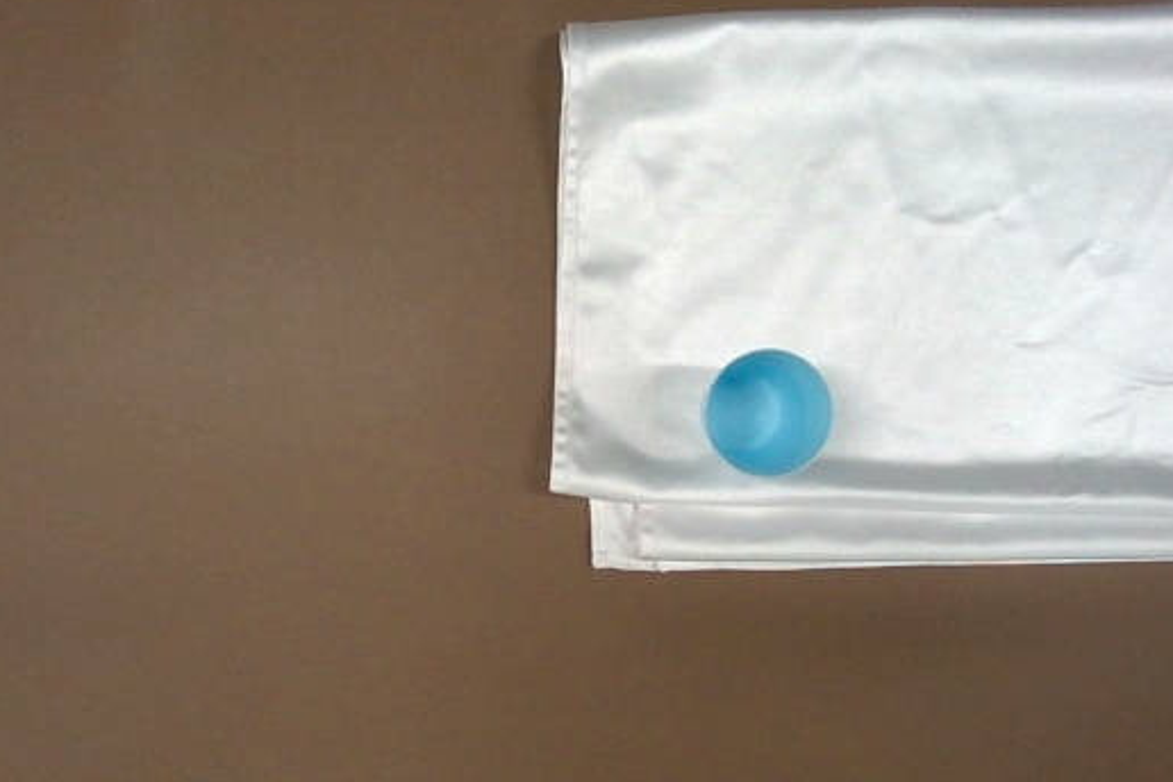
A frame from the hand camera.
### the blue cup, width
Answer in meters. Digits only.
0.072

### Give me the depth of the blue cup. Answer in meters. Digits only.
0.522

